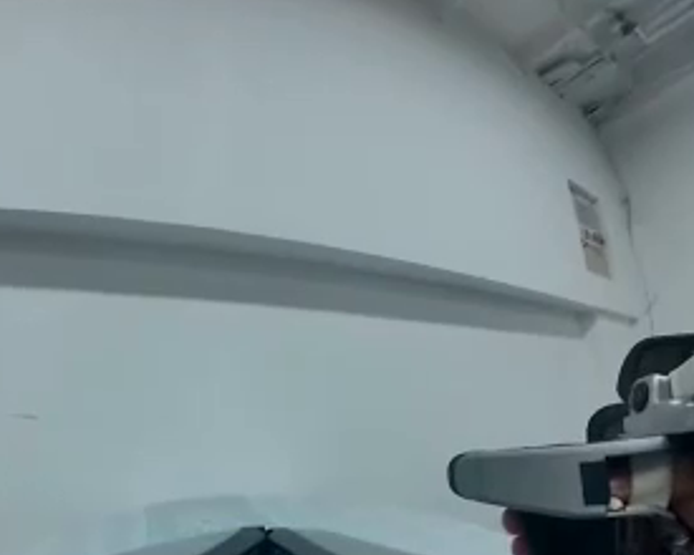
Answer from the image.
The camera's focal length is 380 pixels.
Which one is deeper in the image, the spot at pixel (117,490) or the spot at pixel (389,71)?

spot at pixel (389,71)

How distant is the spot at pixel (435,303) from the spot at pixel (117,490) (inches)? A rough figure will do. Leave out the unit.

52

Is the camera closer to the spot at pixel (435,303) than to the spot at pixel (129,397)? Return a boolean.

False

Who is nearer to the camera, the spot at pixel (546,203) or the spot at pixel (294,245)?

spot at pixel (294,245)

